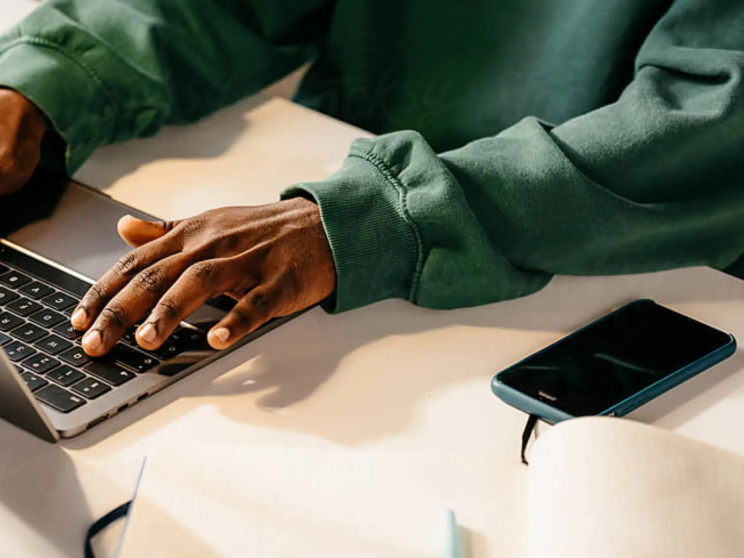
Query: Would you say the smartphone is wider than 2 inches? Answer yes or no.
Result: Yes.
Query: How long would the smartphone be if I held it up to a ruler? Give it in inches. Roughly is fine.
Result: 6
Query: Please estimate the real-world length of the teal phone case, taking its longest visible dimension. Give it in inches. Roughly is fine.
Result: 6
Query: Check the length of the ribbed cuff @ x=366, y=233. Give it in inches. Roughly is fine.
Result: 4
